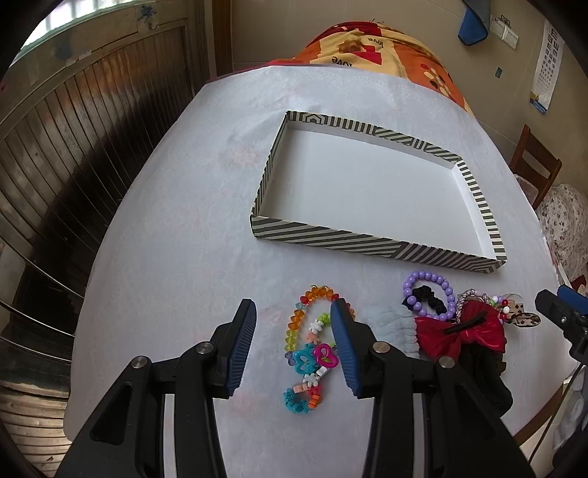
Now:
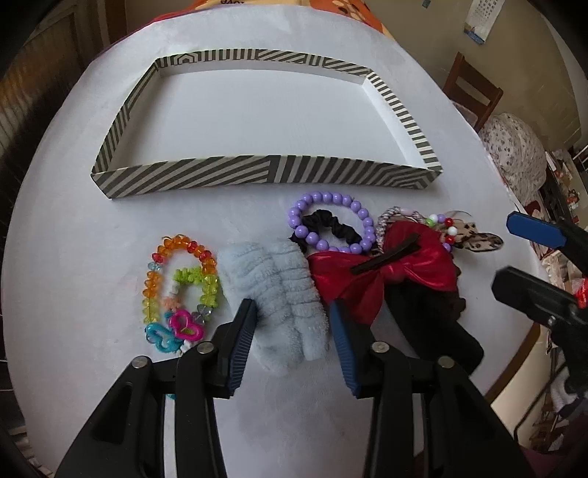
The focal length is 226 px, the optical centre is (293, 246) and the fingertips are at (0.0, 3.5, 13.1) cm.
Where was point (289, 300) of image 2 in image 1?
[406, 349]
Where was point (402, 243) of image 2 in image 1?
[475, 317]
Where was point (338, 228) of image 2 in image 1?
[434, 300]
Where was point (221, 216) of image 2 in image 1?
[356, 277]
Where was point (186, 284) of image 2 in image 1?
[325, 325]
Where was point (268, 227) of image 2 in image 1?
[389, 293]
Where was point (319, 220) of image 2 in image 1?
[423, 293]
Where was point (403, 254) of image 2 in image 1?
[475, 324]
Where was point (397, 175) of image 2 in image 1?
[475, 263]
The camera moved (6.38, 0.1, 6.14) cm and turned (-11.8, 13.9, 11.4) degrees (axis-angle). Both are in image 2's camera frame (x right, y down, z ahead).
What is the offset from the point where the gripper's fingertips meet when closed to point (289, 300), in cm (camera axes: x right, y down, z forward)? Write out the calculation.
Match in image 1: (406, 349)
Lens distortion: too large to triangulate
Depth ≈ 12.2 cm
Right of the camera = (x − centre x) × depth ÷ focal length = (289 − 293) × 12.2 ÷ 226 = -0.2 cm
Down from the camera = (y − centre y) × depth ÷ focal length = (300 − 246) × 12.2 ÷ 226 = 2.9 cm
From the fingertips = (right, down, depth) − fingertips = (-0.2, 2.9, 12.2) − (0.0, 3.5, 13.1) = (-0.2, -0.6, -0.9) cm
Would the fingertips close on that exact spot? yes
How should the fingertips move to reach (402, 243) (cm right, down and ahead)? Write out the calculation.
Match in image 1: (475, 317)
Lens distortion: too large to triangulate
Depth ≈ 13.8 cm
Right of the camera ≈ 7.2 cm
Down from the camera ≈ -0.2 cm
From the fingertips = (right, down, depth) − fingertips = (7.2, -0.2, 13.8) − (0.0, 3.5, 13.1) = (7.2, -3.7, 0.7) cm
Would the fingertips close on that exact spot? no
